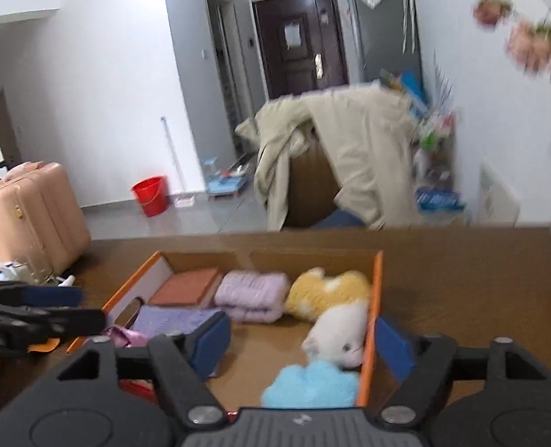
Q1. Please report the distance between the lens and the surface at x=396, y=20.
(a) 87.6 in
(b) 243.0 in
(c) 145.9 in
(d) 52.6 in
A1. a

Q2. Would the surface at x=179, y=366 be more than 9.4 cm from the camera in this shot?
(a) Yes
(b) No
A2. b

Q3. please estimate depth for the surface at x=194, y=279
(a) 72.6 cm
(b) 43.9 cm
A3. b

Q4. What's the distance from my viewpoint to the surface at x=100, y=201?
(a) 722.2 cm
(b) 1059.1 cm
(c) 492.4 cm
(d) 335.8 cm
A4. d

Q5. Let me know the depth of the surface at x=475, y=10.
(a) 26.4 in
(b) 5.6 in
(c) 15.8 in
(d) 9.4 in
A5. c

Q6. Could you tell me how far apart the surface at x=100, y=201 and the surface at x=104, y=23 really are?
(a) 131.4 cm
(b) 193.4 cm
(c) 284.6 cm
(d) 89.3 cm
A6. b

